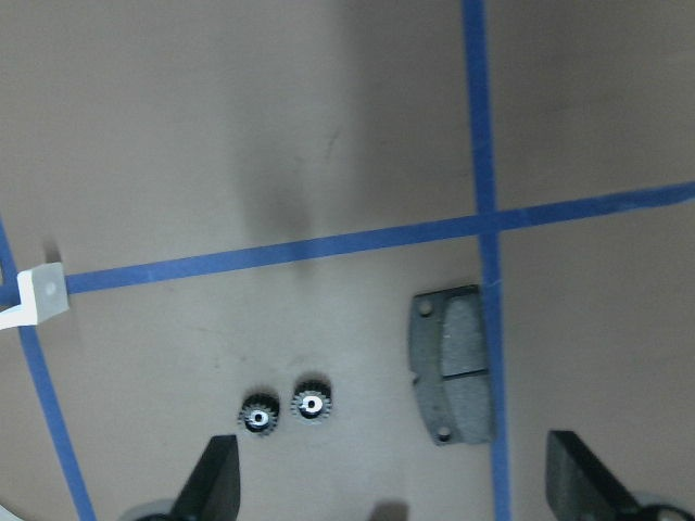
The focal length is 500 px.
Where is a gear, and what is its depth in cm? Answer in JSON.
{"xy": [312, 404], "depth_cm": 27.0}
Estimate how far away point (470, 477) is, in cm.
29.0
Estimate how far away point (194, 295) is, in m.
0.258
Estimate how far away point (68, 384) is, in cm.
27.1
